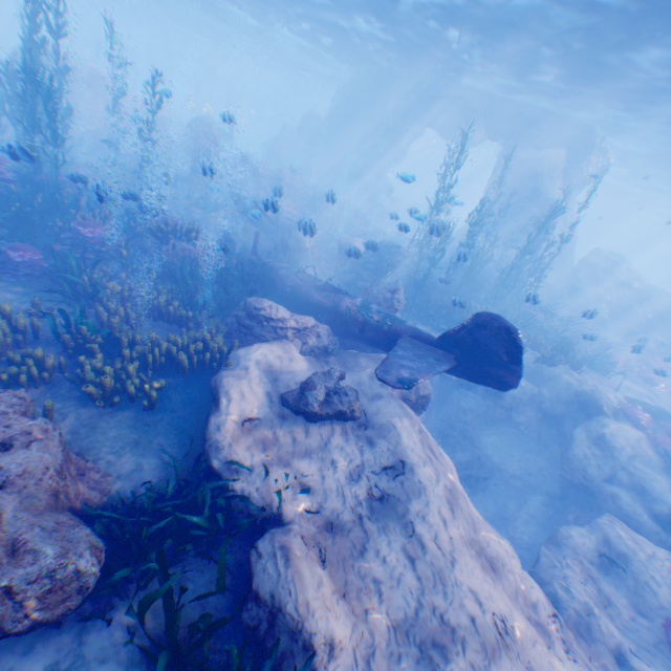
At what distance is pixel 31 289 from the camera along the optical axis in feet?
29.2

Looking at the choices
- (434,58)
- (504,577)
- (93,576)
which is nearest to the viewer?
(93,576)

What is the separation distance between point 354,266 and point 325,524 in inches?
457

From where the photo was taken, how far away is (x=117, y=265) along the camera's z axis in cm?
1070

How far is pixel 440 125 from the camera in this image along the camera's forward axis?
29859mm

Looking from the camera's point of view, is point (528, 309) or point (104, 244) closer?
point (104, 244)

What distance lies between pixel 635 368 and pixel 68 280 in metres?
27.5

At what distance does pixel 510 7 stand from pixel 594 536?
1957cm

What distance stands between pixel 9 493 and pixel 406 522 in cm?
546

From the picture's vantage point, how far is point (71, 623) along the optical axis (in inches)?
149

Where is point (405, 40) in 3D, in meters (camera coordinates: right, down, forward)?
(4.44, -18.78, 21.34)

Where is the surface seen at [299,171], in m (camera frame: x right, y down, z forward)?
(-3.76, -17.07, 34.91)

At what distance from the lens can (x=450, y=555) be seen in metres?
5.37

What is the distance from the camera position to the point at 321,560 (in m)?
4.90

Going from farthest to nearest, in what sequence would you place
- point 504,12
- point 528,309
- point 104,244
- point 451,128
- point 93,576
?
point 451,128 → point 528,309 → point 504,12 → point 104,244 → point 93,576

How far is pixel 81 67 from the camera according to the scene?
74.2 ft

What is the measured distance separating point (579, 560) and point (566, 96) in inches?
997

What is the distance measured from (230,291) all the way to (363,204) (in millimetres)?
25576

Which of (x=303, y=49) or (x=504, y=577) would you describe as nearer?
(x=504, y=577)

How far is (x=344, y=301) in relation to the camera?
10.5 meters

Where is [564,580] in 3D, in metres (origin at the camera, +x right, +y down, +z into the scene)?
(5.25, 5.61, 7.69)

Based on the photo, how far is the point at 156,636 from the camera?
3.83 m
